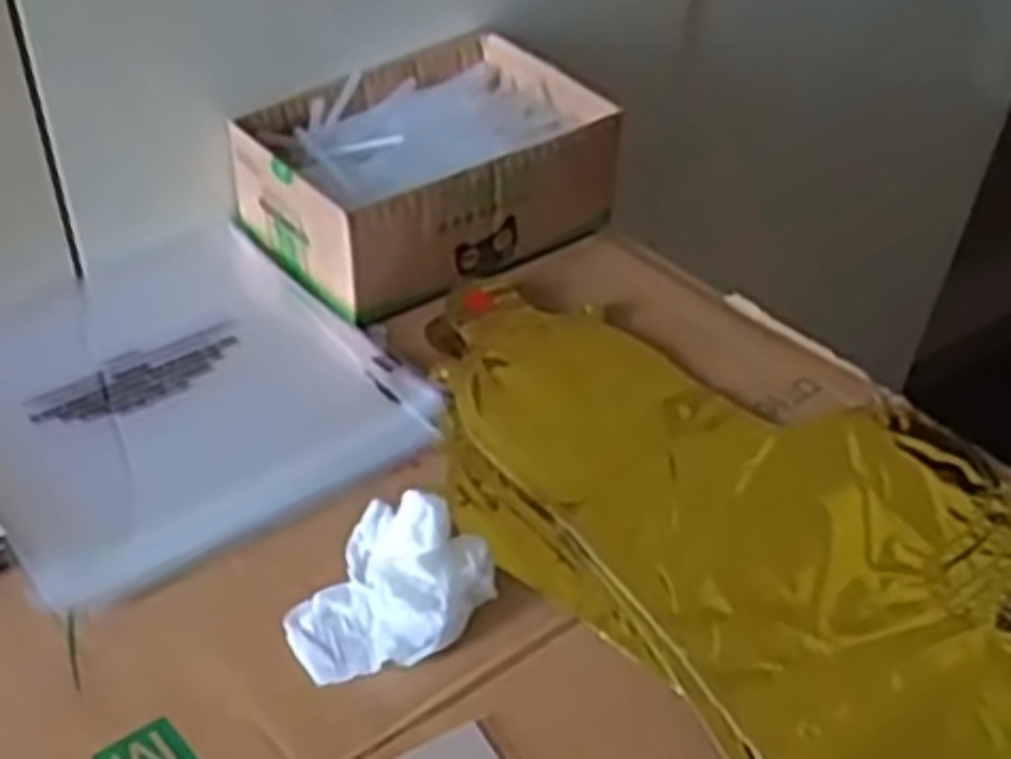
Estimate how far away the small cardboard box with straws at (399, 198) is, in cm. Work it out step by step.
Endpoints: (254, 243), (610, 101)
Physical size ≈ 21.6 cm
Size in pixels = √((610 - 254)² + (243 - 101)²) = 383 px
Focal length ≈ 1230 px
Distance = focal length · physical size / size in pixels = 1230 · 21.6 / 383 = 69.4 cm
